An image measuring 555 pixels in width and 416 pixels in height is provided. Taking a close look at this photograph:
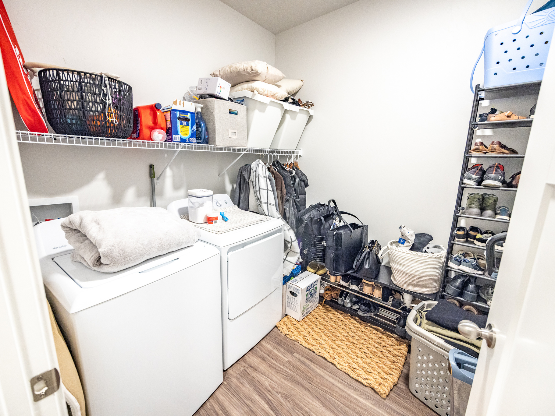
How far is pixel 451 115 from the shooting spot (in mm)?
1853

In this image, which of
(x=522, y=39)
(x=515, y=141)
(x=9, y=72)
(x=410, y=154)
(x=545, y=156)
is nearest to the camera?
(x=545, y=156)

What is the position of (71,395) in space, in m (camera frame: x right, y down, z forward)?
(-0.69, 0.63, 0.81)

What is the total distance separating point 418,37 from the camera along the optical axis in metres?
1.91

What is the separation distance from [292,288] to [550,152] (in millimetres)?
1825

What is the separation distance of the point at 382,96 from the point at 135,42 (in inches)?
73.1

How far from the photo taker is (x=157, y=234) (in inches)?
44.3

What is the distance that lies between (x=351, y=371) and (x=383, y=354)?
0.30m

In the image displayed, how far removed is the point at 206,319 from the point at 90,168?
113 centimetres

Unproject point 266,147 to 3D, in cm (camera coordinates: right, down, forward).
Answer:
(-10, -52, 218)

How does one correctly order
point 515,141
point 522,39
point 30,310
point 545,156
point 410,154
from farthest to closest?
point 410,154 > point 515,141 > point 522,39 > point 545,156 > point 30,310

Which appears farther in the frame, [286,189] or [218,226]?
[286,189]

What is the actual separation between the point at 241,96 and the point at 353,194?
130cm

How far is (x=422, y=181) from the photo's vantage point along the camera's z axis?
2.02 meters

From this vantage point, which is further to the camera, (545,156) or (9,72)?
(9,72)

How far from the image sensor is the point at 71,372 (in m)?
0.83

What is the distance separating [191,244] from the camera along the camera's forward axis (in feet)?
4.28

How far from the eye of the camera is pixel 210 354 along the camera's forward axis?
1.37 meters

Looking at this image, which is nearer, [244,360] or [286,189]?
[244,360]

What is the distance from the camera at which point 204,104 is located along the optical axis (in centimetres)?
168

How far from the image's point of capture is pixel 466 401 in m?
1.08

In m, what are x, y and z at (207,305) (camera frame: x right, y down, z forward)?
(-0.37, 0.51, 1.30)

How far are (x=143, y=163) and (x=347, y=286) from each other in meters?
1.86
